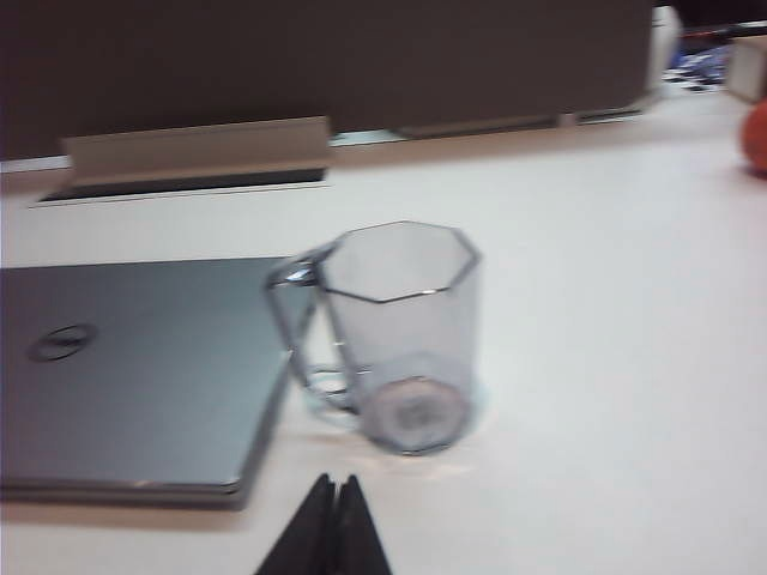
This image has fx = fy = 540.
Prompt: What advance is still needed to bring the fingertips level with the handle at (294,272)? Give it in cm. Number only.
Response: 17.1

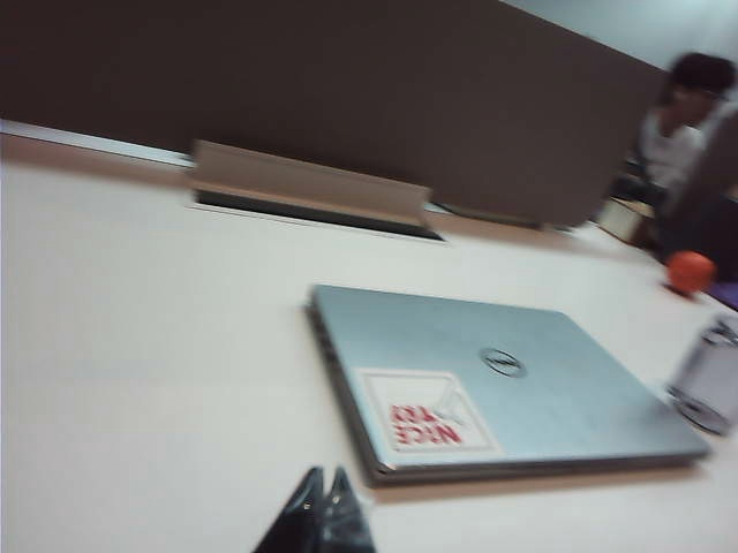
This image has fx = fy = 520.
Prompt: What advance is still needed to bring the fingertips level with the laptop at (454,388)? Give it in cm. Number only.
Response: 26.0

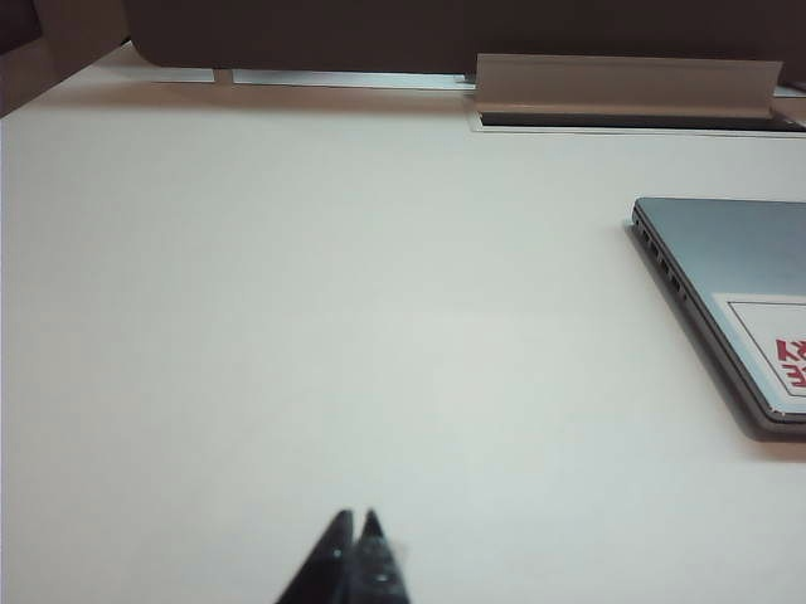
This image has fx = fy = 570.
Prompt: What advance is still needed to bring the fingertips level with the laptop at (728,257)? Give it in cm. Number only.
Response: 28.2

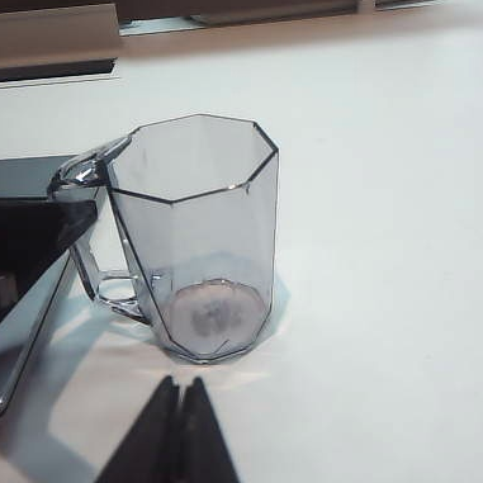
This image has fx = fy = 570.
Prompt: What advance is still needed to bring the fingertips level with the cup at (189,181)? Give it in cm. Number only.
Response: 19.1

